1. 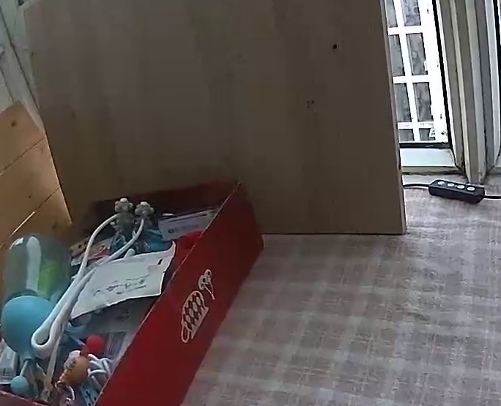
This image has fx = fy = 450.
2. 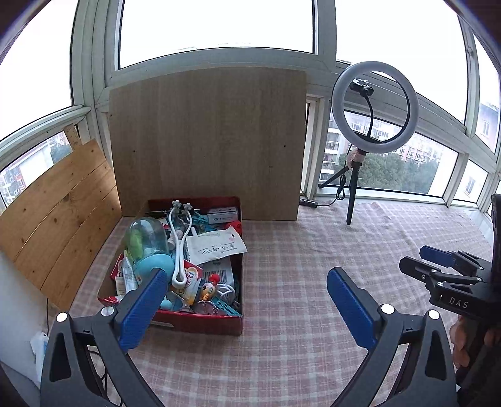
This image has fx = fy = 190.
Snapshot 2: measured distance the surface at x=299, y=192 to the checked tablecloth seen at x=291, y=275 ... 22.7 centimeters.
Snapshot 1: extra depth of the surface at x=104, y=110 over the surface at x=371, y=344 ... 26.1 centimeters.
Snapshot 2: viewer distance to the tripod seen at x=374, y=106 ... 41.0 centimeters.
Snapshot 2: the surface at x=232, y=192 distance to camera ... 50.4 centimeters.
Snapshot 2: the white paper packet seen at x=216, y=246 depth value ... 32.1 centimeters.
